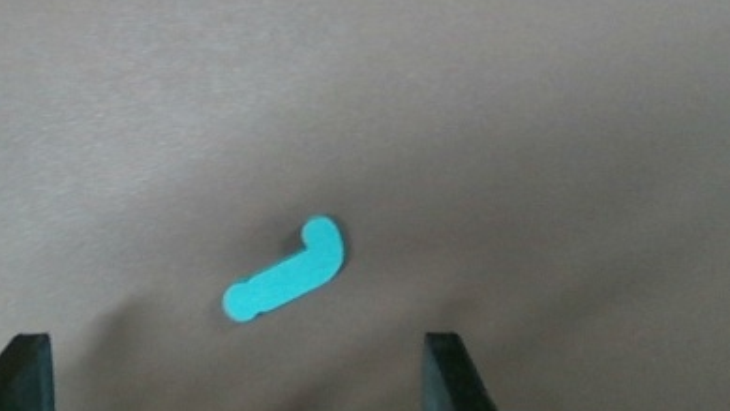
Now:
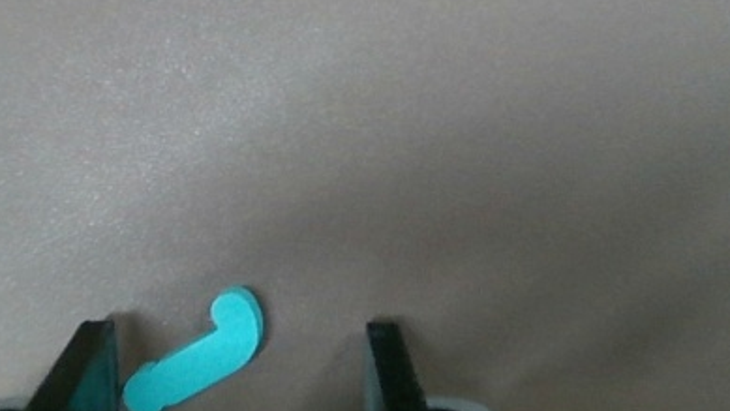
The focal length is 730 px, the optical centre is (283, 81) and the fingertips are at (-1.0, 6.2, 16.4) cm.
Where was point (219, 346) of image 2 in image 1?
[309, 262]
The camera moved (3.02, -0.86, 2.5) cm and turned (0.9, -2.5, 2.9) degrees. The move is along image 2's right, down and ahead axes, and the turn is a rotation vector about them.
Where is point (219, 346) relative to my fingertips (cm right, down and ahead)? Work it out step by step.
In image 1: (309, 262)
Lens distortion: small
Corrected for the turn = (309, 262) rotated by (-0.9, 2.5, -2.9) degrees = (351, 272)
Shift in x = 351 - 219 = 132 px
Pixels from centre = 351 - 283 = 68 px
Depth = (focal length * move right - pixels from centre * move ahead) / shift = (730 * 3.02 - 68 * 2.5) / 132 = (2204.6 - 170) / 132 = 2034.6 / 132 = 15.4 cm
Right of the camera = (x - centre x) * depth / focal length = (219 - 283) * 15.4 / 730 = -1.4 cm
Down from the camera = (y - centre y) * depth / focal length = (346 - 81) * 15.4 / 730 = 5.6 cm
Offset = (right, down, depth) - fingertips = (-1.4, 5.6, 15.4) - (-1.0, 6.2, 16.4) = (-0.4, -0.6, -1.0) cm
Between the fingers? yes
